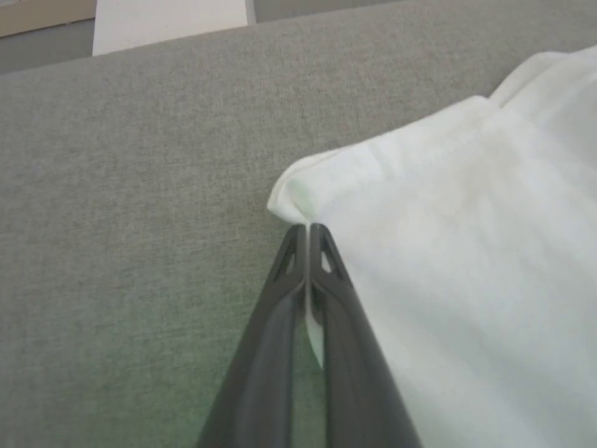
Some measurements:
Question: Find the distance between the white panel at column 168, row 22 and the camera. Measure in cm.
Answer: Approximately 42.3 cm

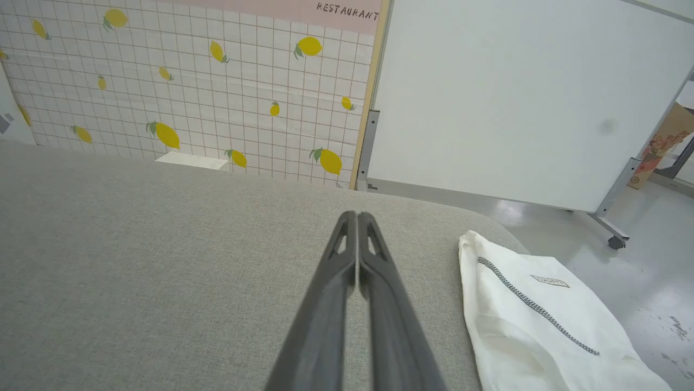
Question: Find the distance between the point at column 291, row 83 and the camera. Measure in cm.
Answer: Approximately 85.1 cm

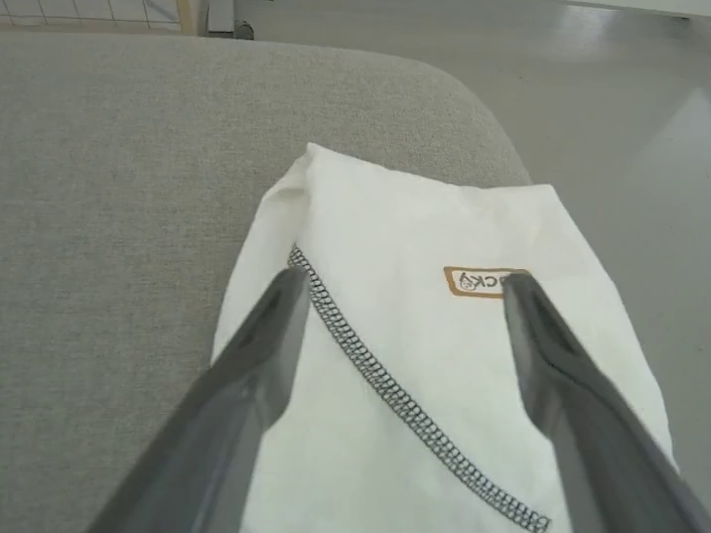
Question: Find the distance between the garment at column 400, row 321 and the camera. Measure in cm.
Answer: Approximately 18.6 cm

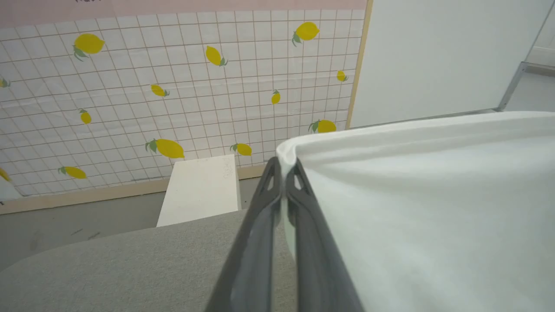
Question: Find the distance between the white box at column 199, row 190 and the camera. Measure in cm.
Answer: Approximately 69.4 cm

